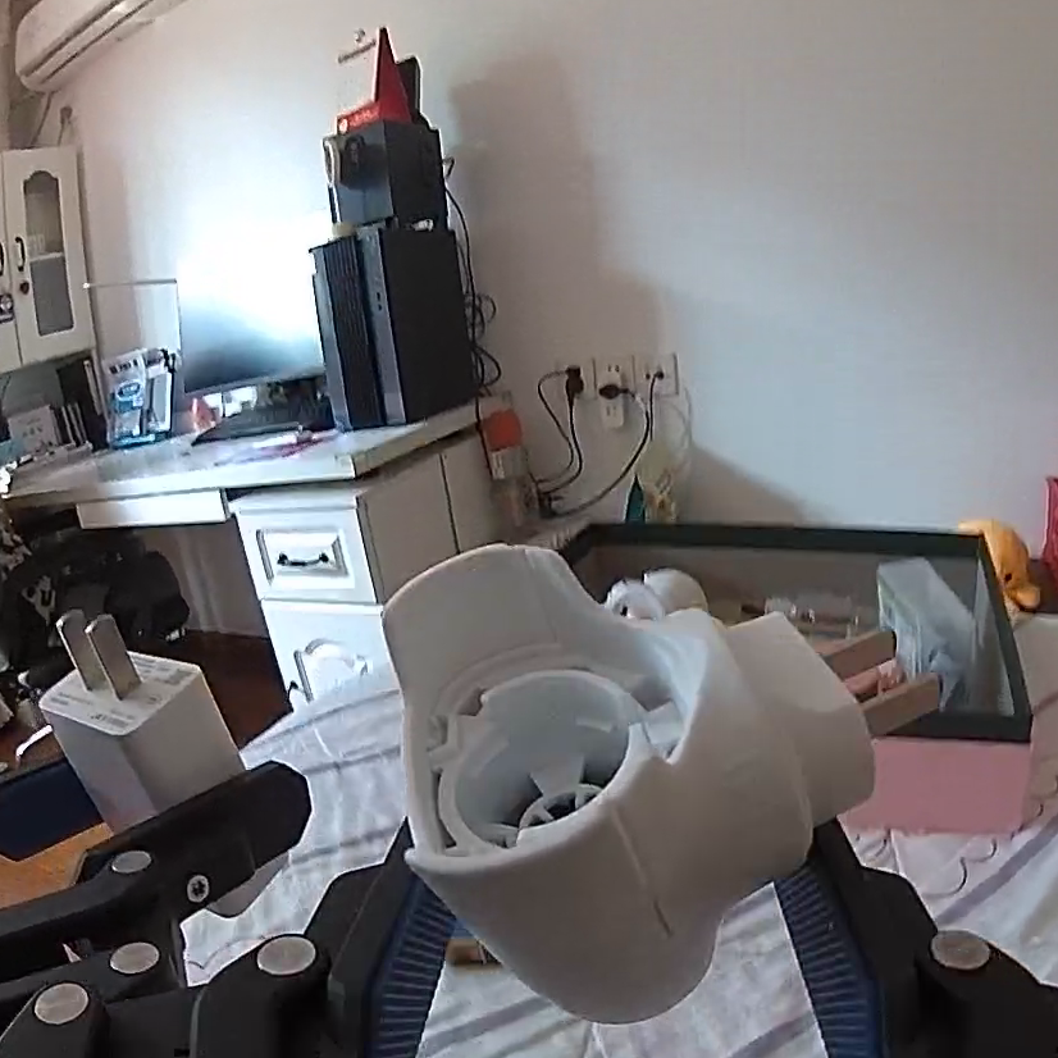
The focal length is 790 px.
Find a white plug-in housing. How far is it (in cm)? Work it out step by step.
Pixel: (569, 698)
Opposite edges: (414, 581), (754, 892)
Size in pixels = √((754 - 414)² + (892 - 581)²) = 461 px
Real size ≈ 5.7 cm
Depth = focal length · real size / size in pixels = 790 · 5.7 / 461 = 9.8 cm
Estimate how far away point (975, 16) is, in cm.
104.6
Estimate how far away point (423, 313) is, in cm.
138.3
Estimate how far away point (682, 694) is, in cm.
9.5
